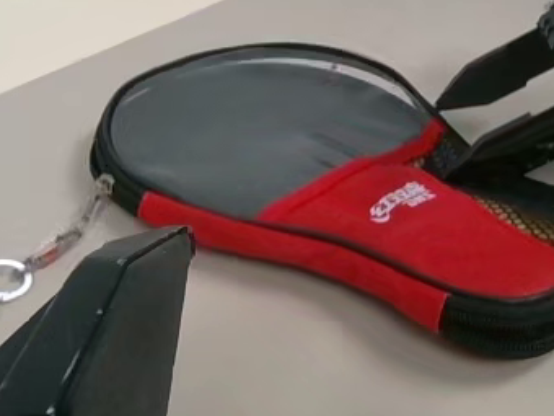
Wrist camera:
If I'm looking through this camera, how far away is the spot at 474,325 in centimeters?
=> 22
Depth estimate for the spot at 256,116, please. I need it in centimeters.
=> 37
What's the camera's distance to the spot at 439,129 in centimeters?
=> 35
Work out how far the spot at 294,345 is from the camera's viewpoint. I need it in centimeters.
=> 24
